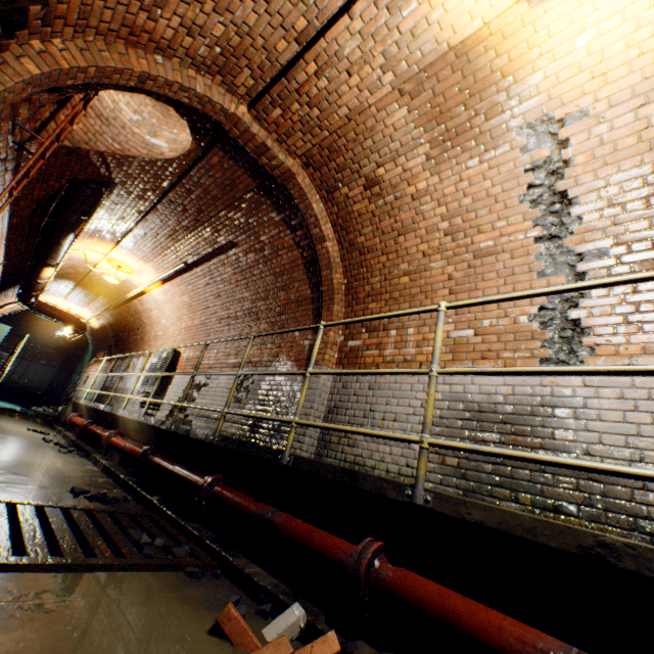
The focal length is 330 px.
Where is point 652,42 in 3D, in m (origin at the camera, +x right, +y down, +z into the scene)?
(2.56, -2.24, 2.57)

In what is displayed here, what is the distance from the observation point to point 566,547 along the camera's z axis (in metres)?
1.42

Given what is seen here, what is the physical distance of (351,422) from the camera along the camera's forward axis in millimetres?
4266

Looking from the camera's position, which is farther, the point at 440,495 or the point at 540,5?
the point at 540,5

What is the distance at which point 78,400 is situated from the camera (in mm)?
9383

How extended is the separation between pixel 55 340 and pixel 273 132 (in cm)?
2387

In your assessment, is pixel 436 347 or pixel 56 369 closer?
pixel 436 347

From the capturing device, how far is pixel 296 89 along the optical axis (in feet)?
12.3

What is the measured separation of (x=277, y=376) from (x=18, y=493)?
3442 mm

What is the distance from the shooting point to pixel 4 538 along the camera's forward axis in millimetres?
2117

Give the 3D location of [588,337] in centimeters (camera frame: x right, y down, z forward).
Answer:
(231, 10, 290)

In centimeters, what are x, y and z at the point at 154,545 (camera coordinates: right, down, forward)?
(-142, 180, 270)

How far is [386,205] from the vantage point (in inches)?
177

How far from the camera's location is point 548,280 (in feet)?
10.8

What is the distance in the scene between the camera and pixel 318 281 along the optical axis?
18.6ft

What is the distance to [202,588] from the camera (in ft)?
7.41

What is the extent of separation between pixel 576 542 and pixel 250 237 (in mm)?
6249

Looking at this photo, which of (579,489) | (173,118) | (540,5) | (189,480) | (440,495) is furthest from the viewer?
(173,118)

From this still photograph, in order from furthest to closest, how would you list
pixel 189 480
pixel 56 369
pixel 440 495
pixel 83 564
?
pixel 56 369
pixel 189 480
pixel 83 564
pixel 440 495

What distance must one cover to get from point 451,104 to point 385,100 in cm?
73

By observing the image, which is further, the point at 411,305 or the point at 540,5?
the point at 411,305

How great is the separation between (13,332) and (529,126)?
2663cm

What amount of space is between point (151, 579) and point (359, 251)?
14.2 feet
